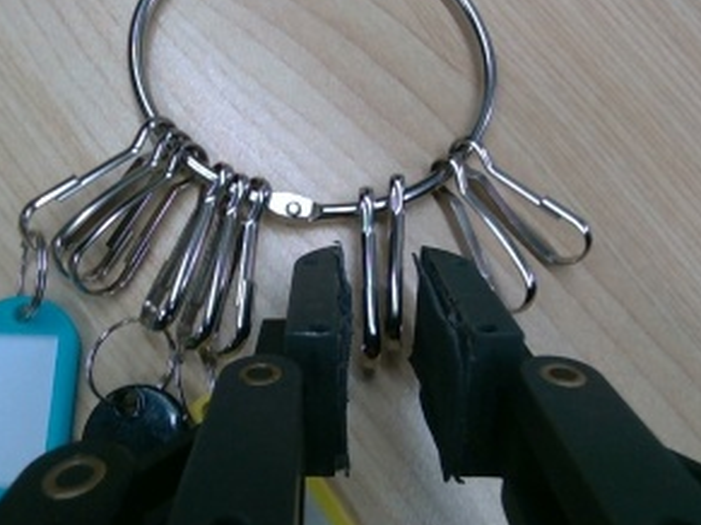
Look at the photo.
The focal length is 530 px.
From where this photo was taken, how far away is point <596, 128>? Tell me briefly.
About 13.6 cm from the camera.
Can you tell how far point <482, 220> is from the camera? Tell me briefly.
About 12.5 cm.
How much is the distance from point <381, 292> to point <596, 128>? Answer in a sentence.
It's about 7.6 cm.
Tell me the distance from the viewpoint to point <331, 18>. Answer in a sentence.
Its depth is about 13.2 cm.
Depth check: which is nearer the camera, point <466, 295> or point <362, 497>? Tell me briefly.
Going with point <466, 295>.
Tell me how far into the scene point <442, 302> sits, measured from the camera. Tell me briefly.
8.4 cm from the camera.
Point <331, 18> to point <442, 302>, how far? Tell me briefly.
8.6 cm or so.
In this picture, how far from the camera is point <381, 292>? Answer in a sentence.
It's about 10.7 cm away.
